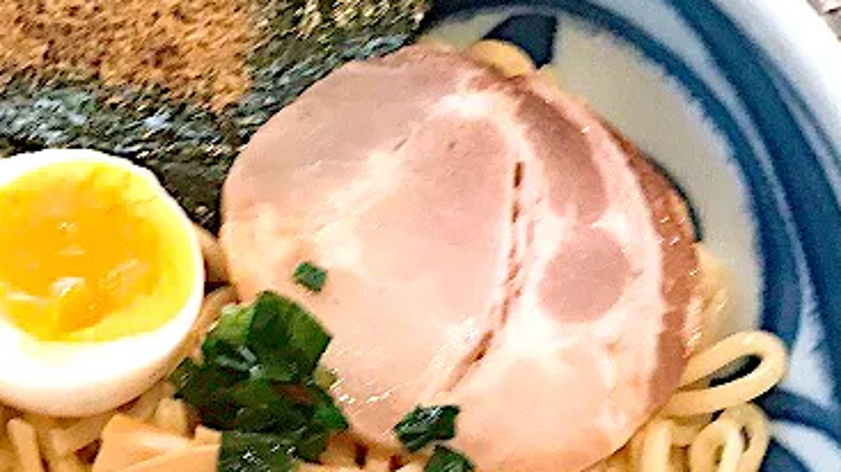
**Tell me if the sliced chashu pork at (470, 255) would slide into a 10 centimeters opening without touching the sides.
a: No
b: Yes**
b

